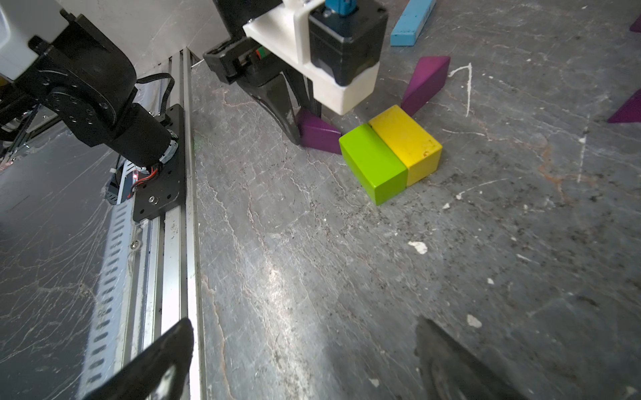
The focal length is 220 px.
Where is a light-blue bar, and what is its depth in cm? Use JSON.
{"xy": [413, 21], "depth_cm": 26.9}
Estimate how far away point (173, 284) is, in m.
0.225
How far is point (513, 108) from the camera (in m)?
0.194
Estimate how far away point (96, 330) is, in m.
0.227
